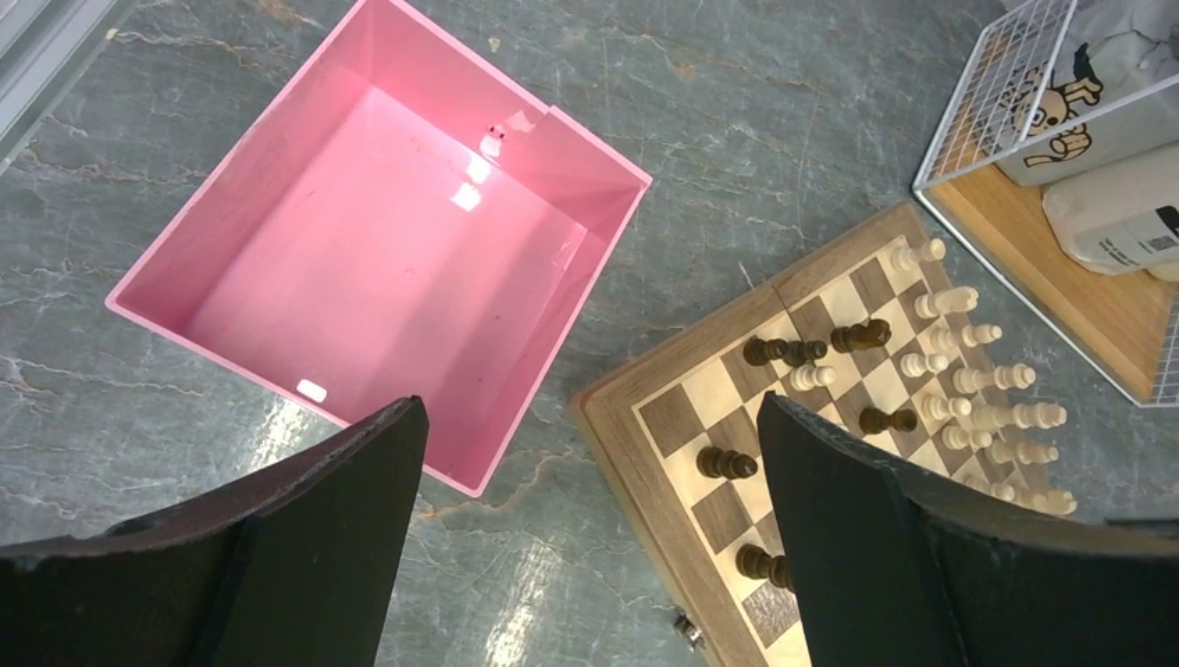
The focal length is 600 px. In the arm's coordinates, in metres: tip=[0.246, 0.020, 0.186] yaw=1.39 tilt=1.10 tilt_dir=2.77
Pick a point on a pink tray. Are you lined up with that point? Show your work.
Pink tray: pixel (370, 267)
Where the gripper would land, going straight down: (489, 425)
Error right in the image ≈ -0.054 m
Error up in the image ≈ 0.080 m
Image right, in the arm's axes = (cos(yaw), sin(yaw)) = (cos(1.39), sin(1.39)) = (0.180, 0.984)
Image up, in the arm's axes = (-sin(yaw), cos(yaw)) = (-0.984, 0.180)
Move = error right × image right + error up × image up = -0.054 × (0.180, 0.984) + 0.080 × (-0.984, 0.180) = (-0.088, -0.039) m
Goal = tip + move = (0.246, 0.020) + (-0.088, -0.039) = (0.158, -0.019) m
Length of the move = √((-0.088)² + (-0.039)²) = 0.096 m
Lined up (within 0.02 m)? 0.096 ≥ 0.02, so no
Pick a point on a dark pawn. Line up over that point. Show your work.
Dark pawn: pixel (726, 464)
Where the gripper would land, going straight down: (489, 425)
Error right in the image ≈ 0.120 m
Error up in the image ≈ -0.019 m
Image right, in the arm's axes = (cos(yaw), sin(yaw)) = (cos(1.39), sin(1.39)) = (0.180, 0.984)
Image up, in the arm's axes = (-sin(yaw), cos(yaw)) = (-0.984, 0.180)
Move = error right × image right + error up × image up = 0.120 × (0.180, 0.984) + (-0.019) × (-0.984, 0.180) = (0.040, 0.115) m
Goal = tip + move = (0.246, 0.020) + (0.040, 0.115) = (0.286, 0.135) m
Length of the move = √(0.040² + 0.115²) = 0.122 m
Already lined up (within 0.02 m)? 0.122 ≥ 0.02, so no
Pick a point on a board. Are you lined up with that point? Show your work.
Board: pixel (673, 403)
Where the gripper would land, going straight down: (489, 425)
Error right in the image ≈ 0.106 m
Error up in the image ≈ 0.013 m
Image right, in the arm's axes = (cos(yaw), sin(yaw)) = (cos(1.39), sin(1.39)) = (0.180, 0.984)
Image up, in the arm's axes = (-sin(yaw), cos(yaw)) = (-0.984, 0.180)
Move = error right × image right + error up × image up = 0.106 × (0.180, 0.984) + 0.013 × (-0.984, 0.180) = (0.006, 0.107) m
Goal = tip + move = (0.246, 0.020) + (0.006, 0.107) = (0.252, 0.127) m
Length of the move = √(0.006² + 0.107²) = 0.107 m
Lined up (within 0.02 m)? 0.107 ≥ 0.02, so no
